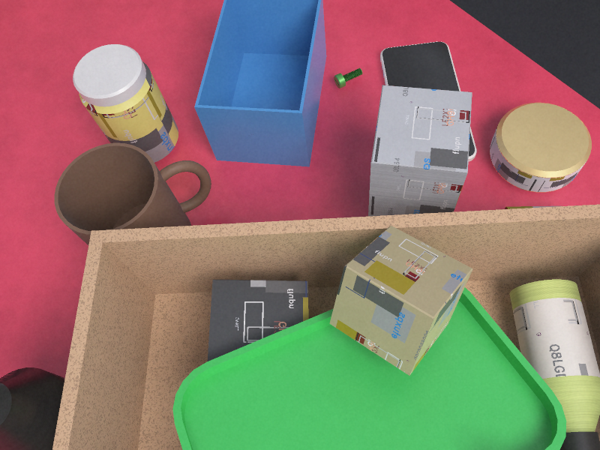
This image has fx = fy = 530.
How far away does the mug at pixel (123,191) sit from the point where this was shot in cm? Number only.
51.2
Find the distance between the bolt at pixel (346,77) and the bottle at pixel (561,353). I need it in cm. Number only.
34.6
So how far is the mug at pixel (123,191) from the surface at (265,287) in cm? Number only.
19.2
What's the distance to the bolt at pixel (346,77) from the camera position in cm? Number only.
58.0
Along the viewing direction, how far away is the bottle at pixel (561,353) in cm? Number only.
39.2
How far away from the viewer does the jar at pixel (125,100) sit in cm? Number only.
47.8
